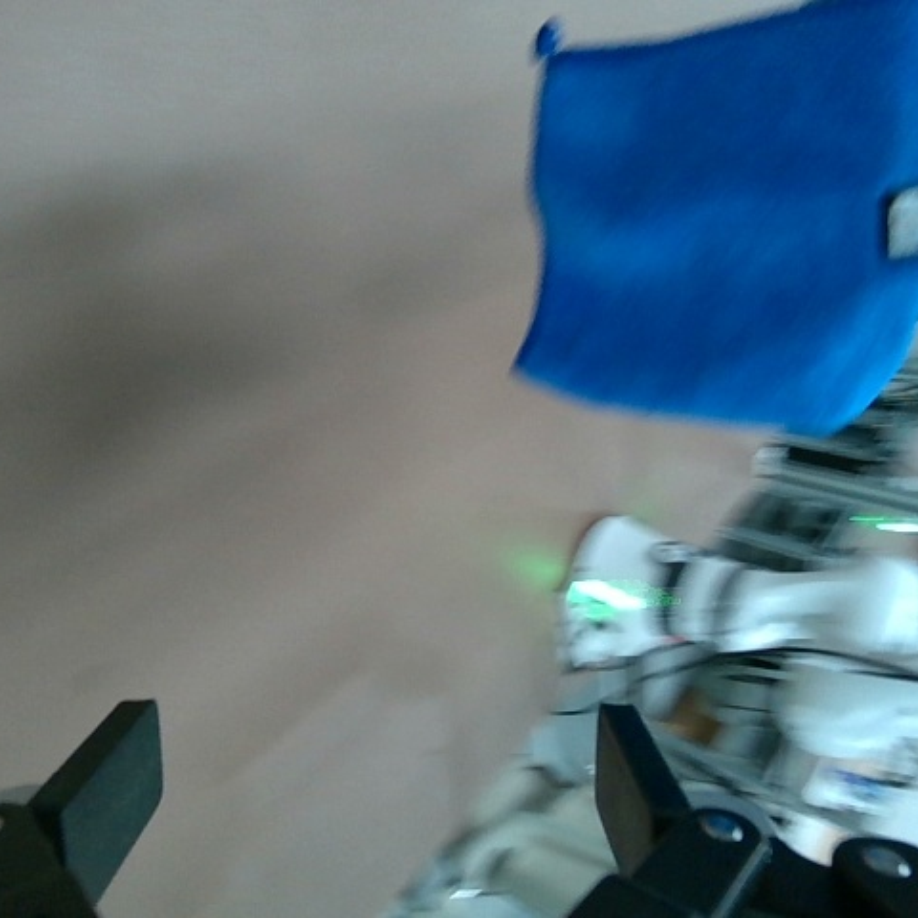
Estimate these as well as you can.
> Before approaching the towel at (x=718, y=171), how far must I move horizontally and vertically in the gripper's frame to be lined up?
Right: 13.2 cm, up: 17.2 cm.
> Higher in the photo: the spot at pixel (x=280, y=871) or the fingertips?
The fingertips.
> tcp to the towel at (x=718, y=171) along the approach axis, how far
15.7 cm.
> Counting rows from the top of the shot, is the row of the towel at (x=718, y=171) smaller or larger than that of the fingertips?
Smaller.
